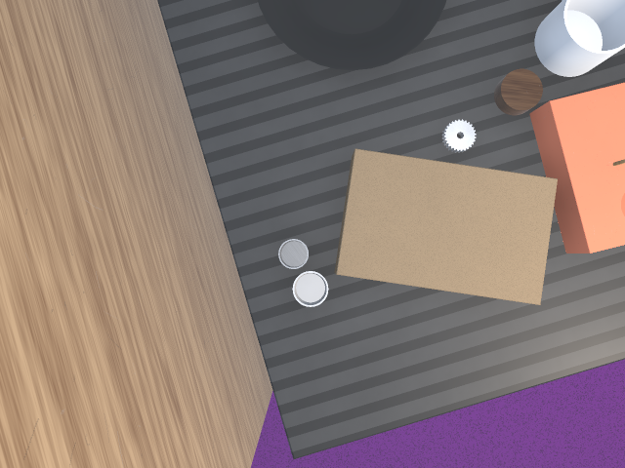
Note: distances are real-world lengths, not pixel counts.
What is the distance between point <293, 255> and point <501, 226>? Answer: roughly 0.229 m
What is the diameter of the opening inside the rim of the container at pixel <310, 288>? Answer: roughly 0.036 m
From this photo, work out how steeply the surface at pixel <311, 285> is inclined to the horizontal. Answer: roughly 0°
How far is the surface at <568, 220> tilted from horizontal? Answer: roughly 90°
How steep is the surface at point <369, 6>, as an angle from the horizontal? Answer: roughly 0°
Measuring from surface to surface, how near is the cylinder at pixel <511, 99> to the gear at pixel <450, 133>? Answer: roughly 0.041 m
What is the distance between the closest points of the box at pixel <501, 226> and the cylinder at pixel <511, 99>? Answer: roughly 0.075 m
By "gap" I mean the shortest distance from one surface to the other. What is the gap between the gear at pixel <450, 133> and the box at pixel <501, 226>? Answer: roughly 0.022 m
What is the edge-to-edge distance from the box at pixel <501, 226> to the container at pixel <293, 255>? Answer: roughly 0.032 m
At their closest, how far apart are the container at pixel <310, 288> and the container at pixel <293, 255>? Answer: roughly 0.007 m
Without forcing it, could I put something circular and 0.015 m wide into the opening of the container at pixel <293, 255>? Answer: yes
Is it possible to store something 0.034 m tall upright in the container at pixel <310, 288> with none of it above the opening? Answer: no
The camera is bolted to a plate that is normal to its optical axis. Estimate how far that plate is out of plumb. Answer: roughly 88°
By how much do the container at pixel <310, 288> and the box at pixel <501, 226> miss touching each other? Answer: roughly 0.012 m
